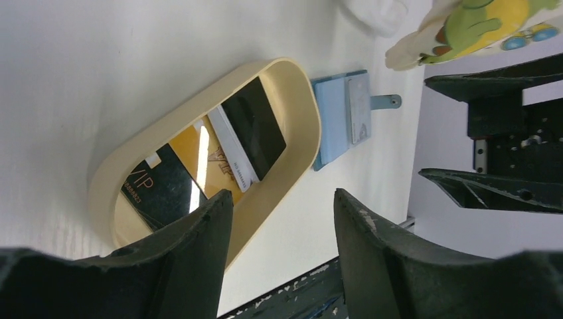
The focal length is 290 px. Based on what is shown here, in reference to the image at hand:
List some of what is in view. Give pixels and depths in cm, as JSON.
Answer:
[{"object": "card holder", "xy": [335, 119], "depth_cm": 35.2}, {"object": "gold card", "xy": [200, 163], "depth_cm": 21.1}, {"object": "white card", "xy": [228, 149], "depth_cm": 22.5}]

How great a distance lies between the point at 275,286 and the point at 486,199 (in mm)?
228

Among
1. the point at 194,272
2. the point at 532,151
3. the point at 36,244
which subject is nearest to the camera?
the point at 194,272

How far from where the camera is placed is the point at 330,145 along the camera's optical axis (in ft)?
1.150

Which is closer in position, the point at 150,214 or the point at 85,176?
the point at 85,176

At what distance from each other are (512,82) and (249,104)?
9.37 inches

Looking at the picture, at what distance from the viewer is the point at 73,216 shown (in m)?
0.159

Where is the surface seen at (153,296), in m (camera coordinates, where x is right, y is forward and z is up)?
(-0.028, 0.061, -0.029)

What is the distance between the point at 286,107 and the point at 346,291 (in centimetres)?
19.1

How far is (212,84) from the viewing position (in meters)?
0.221

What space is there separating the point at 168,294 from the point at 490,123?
0.331 meters

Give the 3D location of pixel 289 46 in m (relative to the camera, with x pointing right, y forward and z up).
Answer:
(0.003, 0.286, 0.114)

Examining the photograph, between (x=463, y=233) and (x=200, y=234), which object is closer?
(x=200, y=234)

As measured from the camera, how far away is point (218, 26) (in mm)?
220

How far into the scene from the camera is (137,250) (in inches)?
3.01

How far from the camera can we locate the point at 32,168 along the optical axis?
0.471 ft

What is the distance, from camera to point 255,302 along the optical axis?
0.292m

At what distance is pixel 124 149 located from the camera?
0.162 metres
